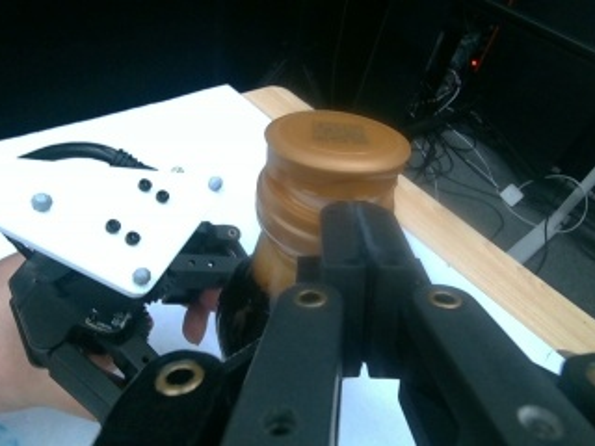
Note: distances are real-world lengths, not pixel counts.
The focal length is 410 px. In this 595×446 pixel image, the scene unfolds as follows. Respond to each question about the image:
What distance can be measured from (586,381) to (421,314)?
2.4cm

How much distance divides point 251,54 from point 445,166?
38.00 inches

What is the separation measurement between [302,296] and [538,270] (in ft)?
5.28

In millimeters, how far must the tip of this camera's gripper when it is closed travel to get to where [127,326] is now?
93

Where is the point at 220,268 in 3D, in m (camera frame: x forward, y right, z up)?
(0.204, -0.038, -0.023)

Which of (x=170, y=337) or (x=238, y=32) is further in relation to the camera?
(x=238, y=32)

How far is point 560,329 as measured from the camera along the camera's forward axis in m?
0.40

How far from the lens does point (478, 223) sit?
1538 millimetres

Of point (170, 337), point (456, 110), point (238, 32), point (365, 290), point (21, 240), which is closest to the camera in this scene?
point (365, 290)

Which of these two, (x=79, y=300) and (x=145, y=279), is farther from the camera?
(x=79, y=300)

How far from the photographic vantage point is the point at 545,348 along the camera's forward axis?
361mm

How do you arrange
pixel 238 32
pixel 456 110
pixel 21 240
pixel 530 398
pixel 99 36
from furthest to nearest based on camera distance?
pixel 456 110 > pixel 238 32 > pixel 99 36 > pixel 21 240 > pixel 530 398

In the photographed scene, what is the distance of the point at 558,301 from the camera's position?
425 millimetres

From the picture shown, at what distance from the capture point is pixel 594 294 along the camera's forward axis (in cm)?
137.4

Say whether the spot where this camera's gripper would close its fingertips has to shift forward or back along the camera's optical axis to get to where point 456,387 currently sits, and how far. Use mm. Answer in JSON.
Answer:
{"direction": "back", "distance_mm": 58}

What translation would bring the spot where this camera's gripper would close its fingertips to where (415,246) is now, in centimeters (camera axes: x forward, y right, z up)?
(31.7, 11.2, -1.9)

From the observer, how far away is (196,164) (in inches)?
18.13

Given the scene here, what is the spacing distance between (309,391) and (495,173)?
1903 mm

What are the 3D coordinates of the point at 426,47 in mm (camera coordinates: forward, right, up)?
(1400, 458, 622)

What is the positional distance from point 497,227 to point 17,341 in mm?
1638

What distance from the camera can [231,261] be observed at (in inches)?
8.23

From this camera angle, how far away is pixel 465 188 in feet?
5.51

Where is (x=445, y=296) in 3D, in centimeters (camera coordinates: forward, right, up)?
(7.1, 2.6, -1.3)

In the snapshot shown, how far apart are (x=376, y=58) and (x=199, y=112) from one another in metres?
1.07

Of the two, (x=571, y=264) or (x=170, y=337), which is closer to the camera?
(x=170, y=337)

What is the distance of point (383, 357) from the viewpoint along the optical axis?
0.08 meters

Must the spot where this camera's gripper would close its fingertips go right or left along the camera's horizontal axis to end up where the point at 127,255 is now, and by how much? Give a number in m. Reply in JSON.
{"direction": "left", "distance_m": 0.064}
